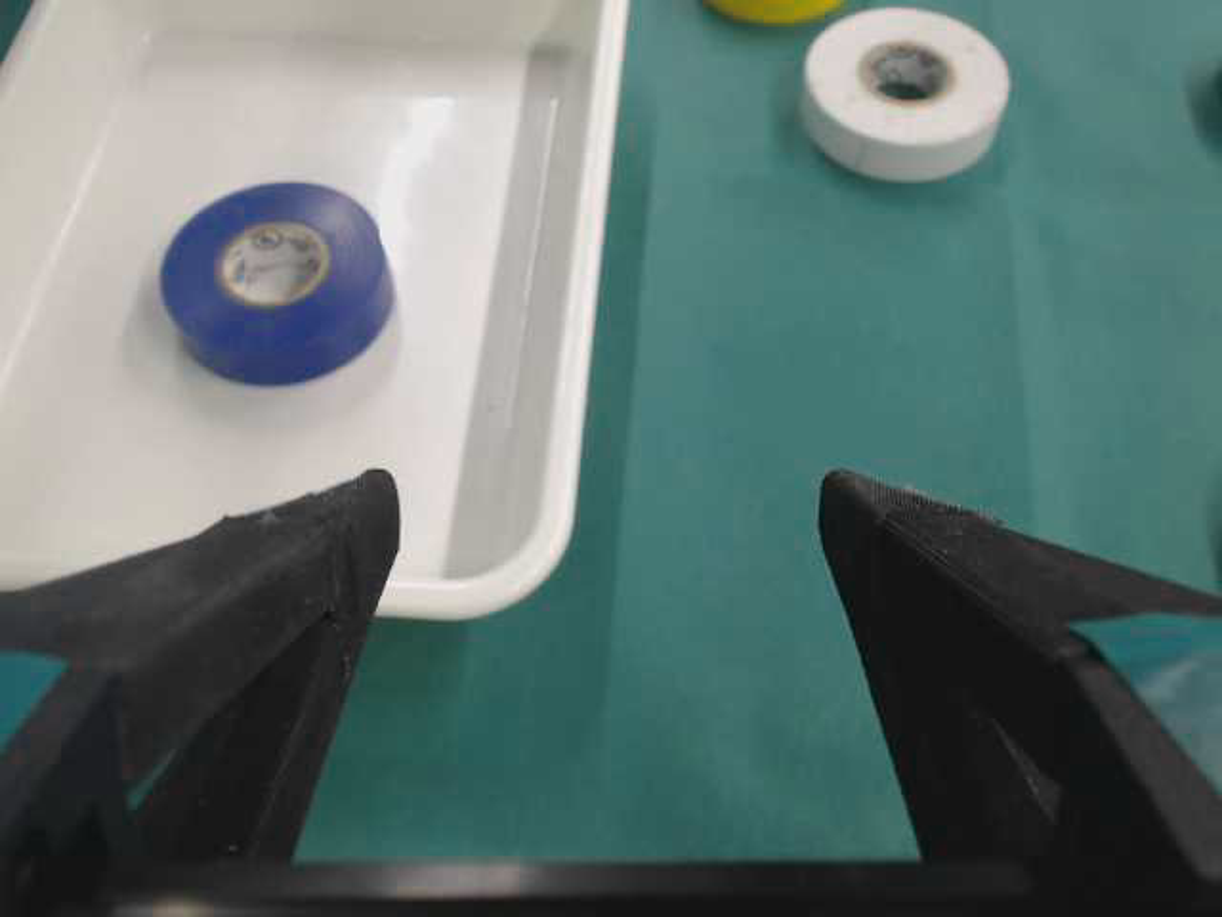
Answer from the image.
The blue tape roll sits 41.5cm from the camera.
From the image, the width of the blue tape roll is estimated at 7.2cm.
